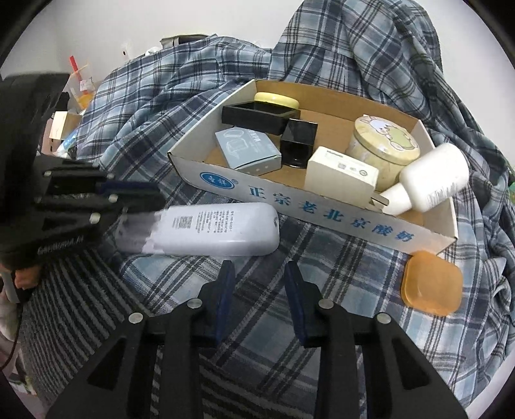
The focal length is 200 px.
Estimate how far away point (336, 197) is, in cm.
12.8
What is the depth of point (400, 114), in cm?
17.7
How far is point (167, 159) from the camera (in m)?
0.210
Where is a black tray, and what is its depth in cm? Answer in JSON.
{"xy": [257, 118], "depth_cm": 17.9}
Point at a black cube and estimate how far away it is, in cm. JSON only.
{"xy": [298, 142], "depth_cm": 15.8}
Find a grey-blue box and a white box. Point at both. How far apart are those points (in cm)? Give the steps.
Grey-blue box: pixel (246, 151), depth ≈ 16.8 cm
White box: pixel (340, 176), depth ≈ 11.7 cm
Difference in the image plane ≈ 6.9 cm
Depth difference = 16.8 - 11.7 = 5.1 cm
Straight-line distance = √(difference in the image plane² + depth difference²) = √(6.9² + 5.1²) = 8.6 cm
